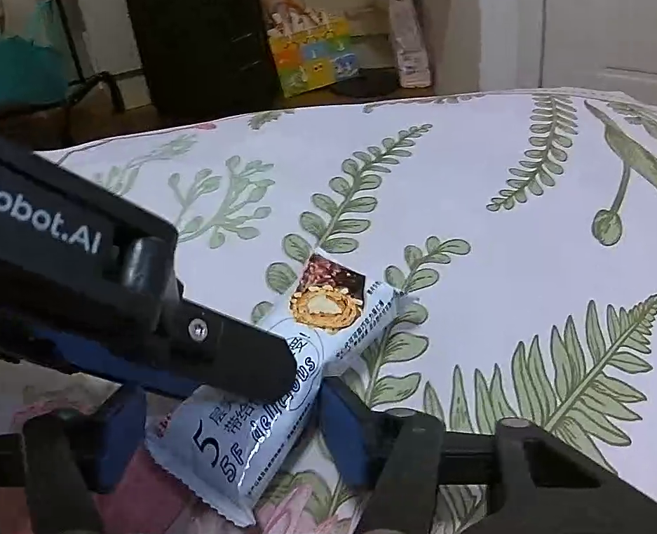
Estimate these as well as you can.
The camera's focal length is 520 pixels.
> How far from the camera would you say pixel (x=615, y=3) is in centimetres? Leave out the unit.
92
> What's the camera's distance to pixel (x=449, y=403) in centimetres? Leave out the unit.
16
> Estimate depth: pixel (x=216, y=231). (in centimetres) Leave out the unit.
26
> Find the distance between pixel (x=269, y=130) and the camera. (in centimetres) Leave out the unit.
36
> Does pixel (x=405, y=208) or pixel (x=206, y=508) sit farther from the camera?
pixel (x=405, y=208)
